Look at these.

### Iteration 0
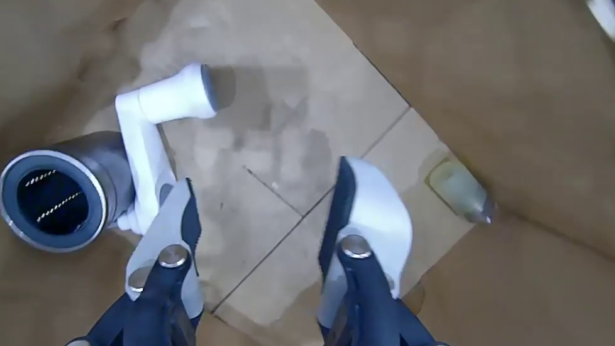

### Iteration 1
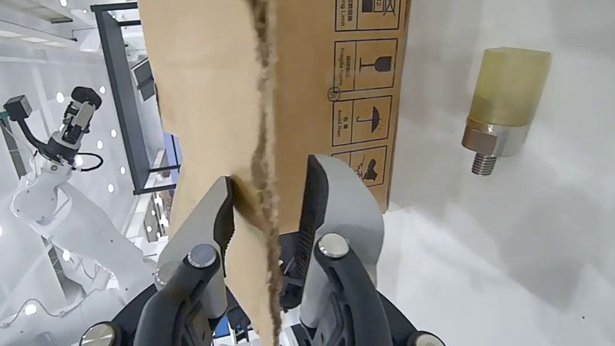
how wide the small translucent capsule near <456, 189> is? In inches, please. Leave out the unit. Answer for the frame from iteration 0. 1.1
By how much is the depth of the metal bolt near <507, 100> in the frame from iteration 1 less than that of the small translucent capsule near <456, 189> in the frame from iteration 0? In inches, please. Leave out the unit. 3.3
